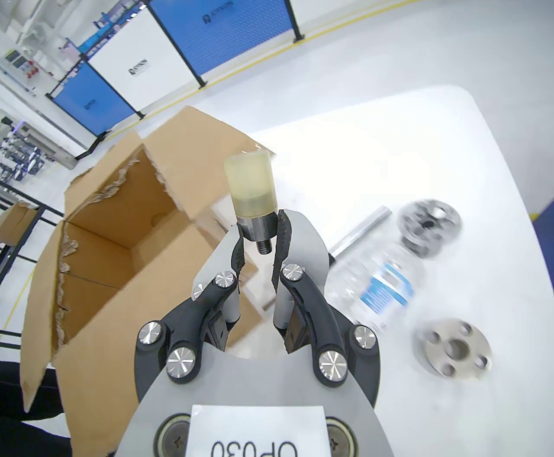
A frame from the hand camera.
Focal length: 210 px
Estimate the distance between the camera and point column 227, row 59. Use cm. Round it. Use a full sentence. From the lens, point column 227, row 59 is about 252 cm away.
Tell me the distance from the viewpoint to point column 207, row 51. Use cm. Round it. Use a full sentence. The z-distance from the camera to point column 207, row 51 is 245 cm.
distance camera point column 284, row 87
Use cm. Round it. Use a full sentence. Looking through the camera, point column 284, row 87 is about 184 cm away.
Depth to point column 318, row 59, please. Use cm. Round it. Use a full sentence. Looking through the camera, point column 318, row 59 is about 182 cm away.
Estimate depth: point column 176, row 223. Use cm. Round it. Use a full sentence. In camera coordinates, point column 176, row 223 has a depth of 49 cm.
Along the viewing direction, how far away is point column 160, row 44, in cm? Round it. Use a full sentence. From where the picture was taken, point column 160, row 44 is about 242 cm away.
What is the distance between the camera and point column 77, row 141, in cm? Round it. Use a full sentence. Point column 77, row 141 appears at a camera distance of 357 cm.
